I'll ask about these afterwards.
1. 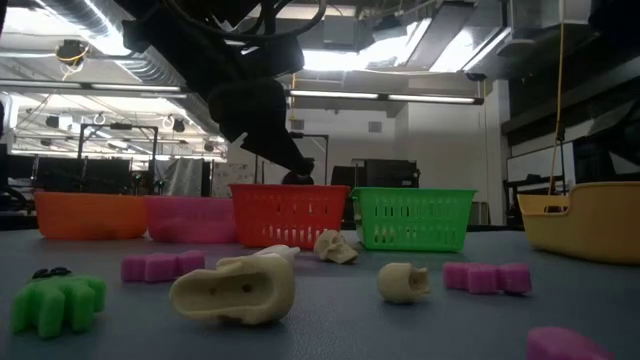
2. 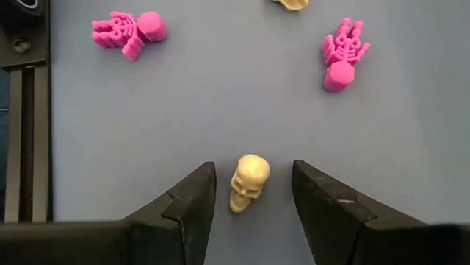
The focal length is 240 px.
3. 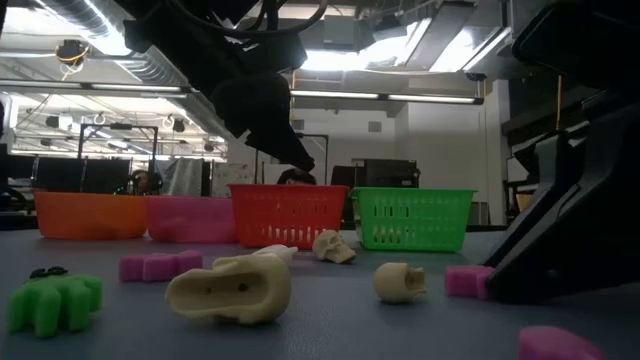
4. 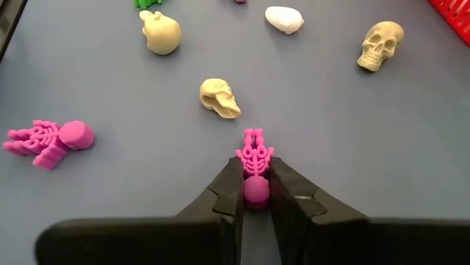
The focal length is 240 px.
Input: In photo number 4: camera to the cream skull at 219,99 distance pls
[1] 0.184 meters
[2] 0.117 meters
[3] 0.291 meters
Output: [2] 0.117 meters
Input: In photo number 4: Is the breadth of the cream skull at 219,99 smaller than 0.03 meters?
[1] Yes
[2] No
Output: [1] Yes
